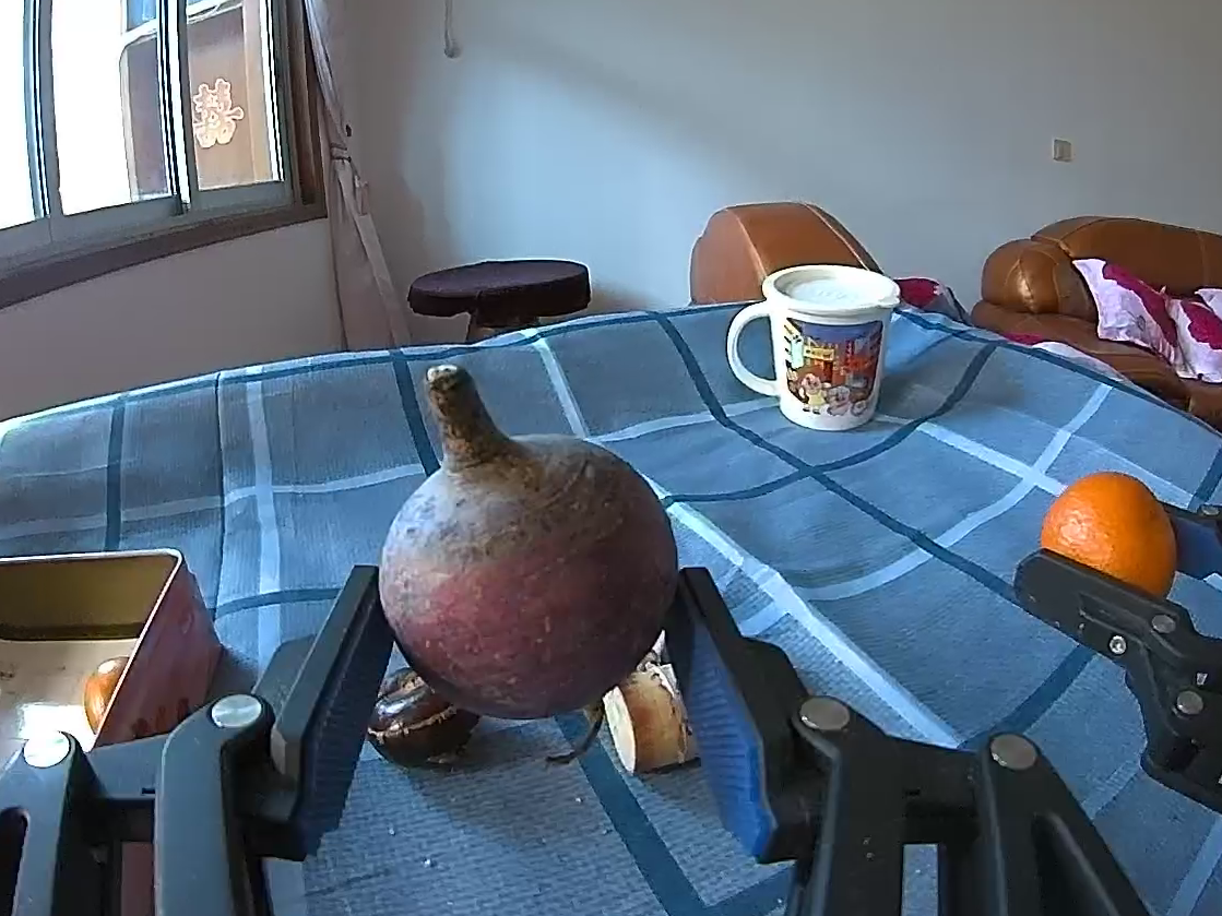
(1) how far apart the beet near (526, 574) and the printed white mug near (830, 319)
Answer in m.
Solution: About 0.372 m apart.
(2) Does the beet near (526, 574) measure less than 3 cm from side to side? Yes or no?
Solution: No
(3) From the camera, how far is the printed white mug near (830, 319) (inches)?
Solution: The printed white mug near (830, 319) sits about 15.6 in away.
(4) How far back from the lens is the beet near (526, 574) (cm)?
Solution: Approximately 9.1 cm.
